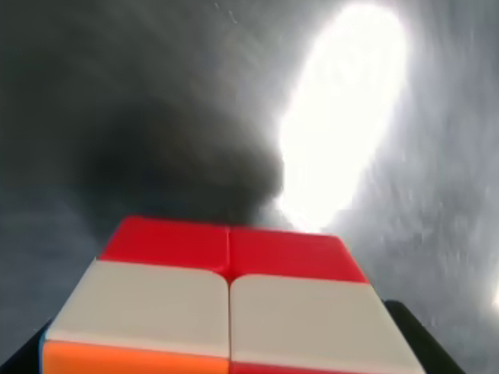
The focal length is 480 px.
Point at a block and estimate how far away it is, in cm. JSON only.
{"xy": [326, 367], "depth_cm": 6.5}
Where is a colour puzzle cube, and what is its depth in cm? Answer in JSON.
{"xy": [262, 358], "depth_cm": 6.6}
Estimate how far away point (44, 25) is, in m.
0.13
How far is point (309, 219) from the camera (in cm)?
14.6
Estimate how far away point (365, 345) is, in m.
0.07
